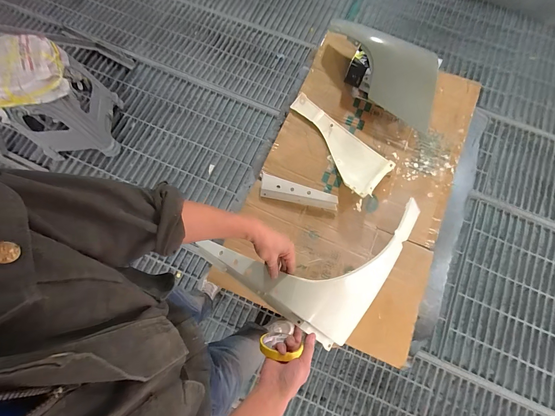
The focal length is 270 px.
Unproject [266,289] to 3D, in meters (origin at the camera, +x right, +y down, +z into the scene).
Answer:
(-0.022, 0.171, 0.565)

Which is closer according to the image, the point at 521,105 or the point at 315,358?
the point at 315,358

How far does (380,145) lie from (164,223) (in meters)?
0.799

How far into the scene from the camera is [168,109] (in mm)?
1693

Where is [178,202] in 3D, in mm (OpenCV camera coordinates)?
(-138, -7, 376)

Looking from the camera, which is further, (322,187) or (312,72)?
(312,72)

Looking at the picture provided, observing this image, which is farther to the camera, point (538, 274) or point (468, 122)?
point (538, 274)

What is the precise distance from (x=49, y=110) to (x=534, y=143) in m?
2.538

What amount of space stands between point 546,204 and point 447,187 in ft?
3.652

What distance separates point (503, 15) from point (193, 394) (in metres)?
2.687

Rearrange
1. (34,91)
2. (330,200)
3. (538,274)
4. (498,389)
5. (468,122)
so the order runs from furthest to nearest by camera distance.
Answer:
(538,274)
(498,389)
(34,91)
(468,122)
(330,200)

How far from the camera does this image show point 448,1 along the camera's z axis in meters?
1.878

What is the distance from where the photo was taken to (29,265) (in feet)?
0.712

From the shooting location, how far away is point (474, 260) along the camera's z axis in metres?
1.448

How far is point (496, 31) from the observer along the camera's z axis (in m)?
1.806

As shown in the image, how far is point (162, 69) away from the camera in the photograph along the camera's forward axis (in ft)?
5.681

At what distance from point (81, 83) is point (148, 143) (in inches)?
16.72

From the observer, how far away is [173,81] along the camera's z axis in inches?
68.04

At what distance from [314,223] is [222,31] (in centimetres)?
169.6

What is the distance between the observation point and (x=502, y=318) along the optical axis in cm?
134.3

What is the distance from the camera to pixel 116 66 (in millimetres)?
1721

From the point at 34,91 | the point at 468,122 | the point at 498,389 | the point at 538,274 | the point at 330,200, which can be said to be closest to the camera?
the point at 330,200

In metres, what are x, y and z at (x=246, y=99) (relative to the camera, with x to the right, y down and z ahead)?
(-0.195, -0.674, 1.686)
